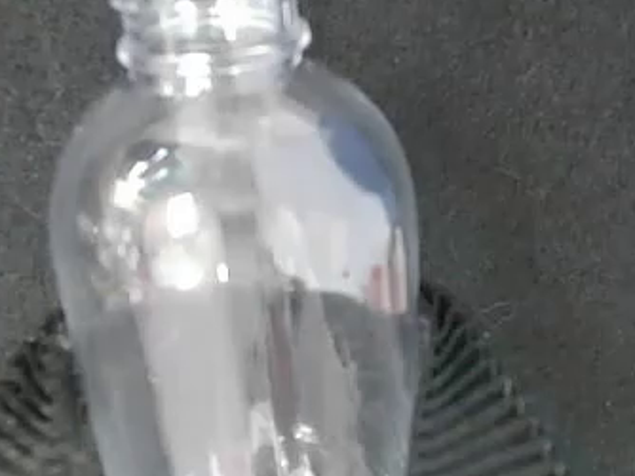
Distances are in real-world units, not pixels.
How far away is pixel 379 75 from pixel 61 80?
5.6 centimetres

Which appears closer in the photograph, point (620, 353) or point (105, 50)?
point (105, 50)

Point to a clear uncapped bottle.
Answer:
[229,227]

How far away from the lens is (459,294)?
0.169 m

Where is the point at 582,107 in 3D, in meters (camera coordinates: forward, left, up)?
(0.163, -0.050, 0.025)

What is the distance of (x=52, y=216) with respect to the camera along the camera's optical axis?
15.2 centimetres

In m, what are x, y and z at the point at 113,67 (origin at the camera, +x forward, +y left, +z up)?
(0.147, 0.035, 0.029)

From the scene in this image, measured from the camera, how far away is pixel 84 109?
14.8 cm

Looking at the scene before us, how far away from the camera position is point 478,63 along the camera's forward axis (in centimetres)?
15.8

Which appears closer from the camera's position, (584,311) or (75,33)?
(75,33)

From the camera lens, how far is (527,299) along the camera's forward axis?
0.171 m

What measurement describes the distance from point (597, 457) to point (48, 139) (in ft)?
0.415

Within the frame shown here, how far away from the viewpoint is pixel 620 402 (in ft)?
0.593

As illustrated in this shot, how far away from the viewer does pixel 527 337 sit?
17.3cm

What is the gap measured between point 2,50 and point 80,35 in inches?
0.52

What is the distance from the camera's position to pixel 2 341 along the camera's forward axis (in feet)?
0.511

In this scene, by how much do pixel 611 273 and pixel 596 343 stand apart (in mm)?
15
